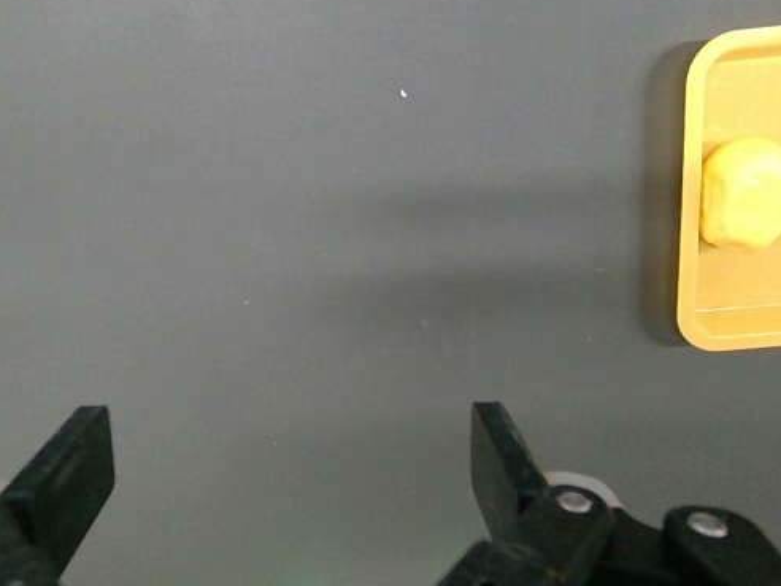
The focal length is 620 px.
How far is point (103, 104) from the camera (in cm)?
50.3
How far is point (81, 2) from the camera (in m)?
0.484
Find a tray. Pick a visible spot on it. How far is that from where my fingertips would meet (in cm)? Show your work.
Where the fingertips would meet: pixel (293, 444), depth ~ 16.4 cm
Tray: pixel (762, 81), depth ~ 48.4 cm
Ahead = object depth - fingertip depth = 48.4 - 16.4 = 32.0 cm
Right of the fingertips ~ 35.2 cm
Down from the fingertips ~ -16.5 cm
Total distance = sqrt(ahead**2 + right**2 + down**2) = sqrt(32.0**2 + 35.2**2 + (-16.5)**2) = 50.4 cm
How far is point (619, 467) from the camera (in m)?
0.573
